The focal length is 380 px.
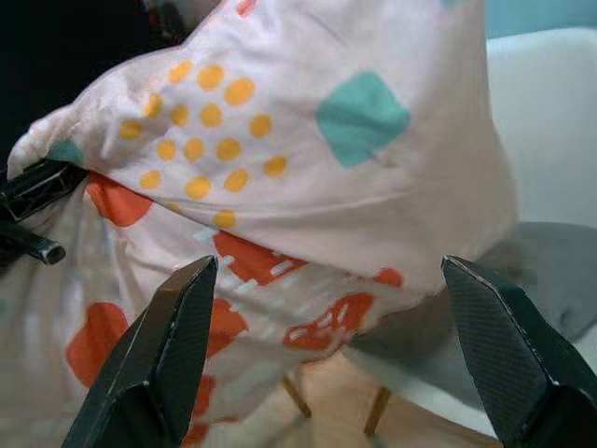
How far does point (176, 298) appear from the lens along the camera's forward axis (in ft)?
0.287

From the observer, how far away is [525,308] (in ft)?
0.265

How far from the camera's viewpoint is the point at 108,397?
6.7cm

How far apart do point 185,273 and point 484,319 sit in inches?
3.02

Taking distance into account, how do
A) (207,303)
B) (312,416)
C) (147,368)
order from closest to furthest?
(147,368), (207,303), (312,416)

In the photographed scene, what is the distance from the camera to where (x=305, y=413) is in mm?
889

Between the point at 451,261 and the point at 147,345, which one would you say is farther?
the point at 451,261

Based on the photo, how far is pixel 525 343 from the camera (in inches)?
2.96

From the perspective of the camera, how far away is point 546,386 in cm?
6.8

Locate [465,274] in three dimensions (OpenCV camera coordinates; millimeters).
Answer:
(45, 15, 102)

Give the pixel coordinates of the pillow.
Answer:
(308, 159)

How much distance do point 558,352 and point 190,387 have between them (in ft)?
0.245

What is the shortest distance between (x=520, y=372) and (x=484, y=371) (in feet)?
0.046

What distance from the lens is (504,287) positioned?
0.086 meters

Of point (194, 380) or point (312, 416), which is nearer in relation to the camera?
point (194, 380)

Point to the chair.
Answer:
[550,131]

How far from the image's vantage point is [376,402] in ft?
2.672

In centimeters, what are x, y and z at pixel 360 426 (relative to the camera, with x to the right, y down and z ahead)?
(13.7, 45.9, 83.6)
